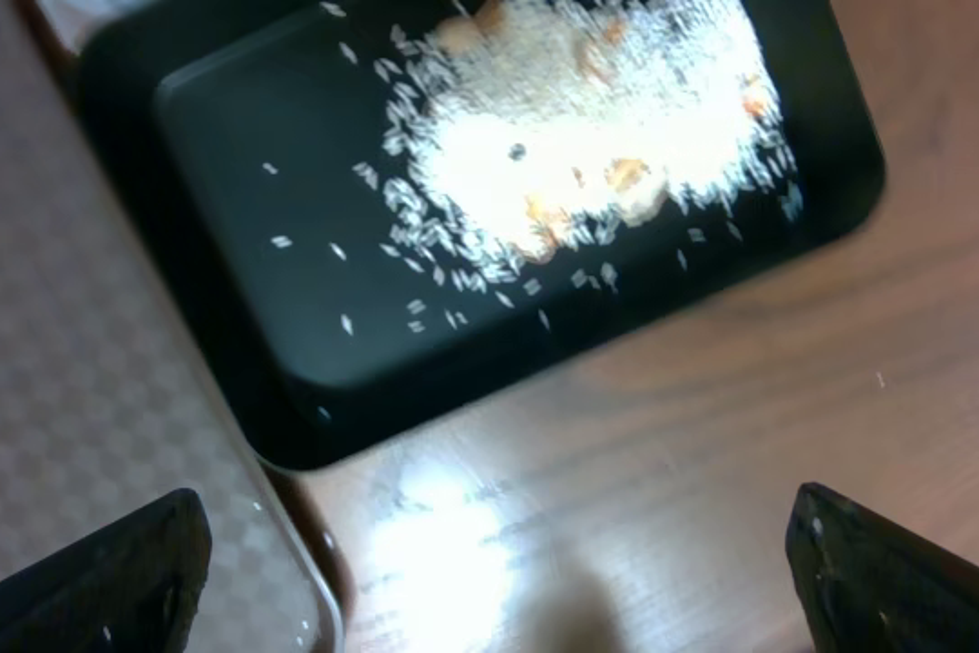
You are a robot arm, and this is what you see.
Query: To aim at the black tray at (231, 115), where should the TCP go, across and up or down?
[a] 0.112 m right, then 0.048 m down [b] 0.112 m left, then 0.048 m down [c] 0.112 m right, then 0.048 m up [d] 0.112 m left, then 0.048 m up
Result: d
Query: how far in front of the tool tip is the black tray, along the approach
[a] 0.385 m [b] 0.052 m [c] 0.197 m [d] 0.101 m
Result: c
